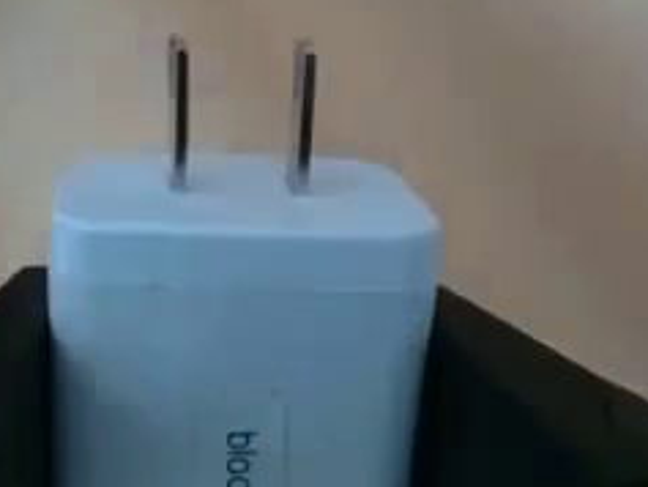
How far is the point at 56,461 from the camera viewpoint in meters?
0.09

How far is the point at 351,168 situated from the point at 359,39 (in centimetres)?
9.7

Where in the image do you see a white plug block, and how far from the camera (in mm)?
(241, 378), 88 mm

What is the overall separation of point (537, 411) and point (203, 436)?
1.26 inches

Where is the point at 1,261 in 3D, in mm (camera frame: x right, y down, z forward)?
(-94, 6, 250)

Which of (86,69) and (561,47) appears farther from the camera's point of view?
(86,69)

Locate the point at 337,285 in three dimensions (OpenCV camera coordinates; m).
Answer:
(0.001, 0.004, 0.087)

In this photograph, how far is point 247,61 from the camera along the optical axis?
205 mm

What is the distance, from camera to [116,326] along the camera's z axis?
0.09 m

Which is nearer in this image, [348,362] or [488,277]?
[348,362]

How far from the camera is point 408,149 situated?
0.19 meters

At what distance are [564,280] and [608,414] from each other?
0.374 ft

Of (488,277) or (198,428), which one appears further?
(488,277)

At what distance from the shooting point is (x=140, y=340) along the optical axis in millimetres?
86

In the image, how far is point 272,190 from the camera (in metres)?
0.10

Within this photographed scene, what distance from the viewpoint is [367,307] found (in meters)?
0.09

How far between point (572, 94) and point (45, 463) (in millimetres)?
129

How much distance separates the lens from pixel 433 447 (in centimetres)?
9.4
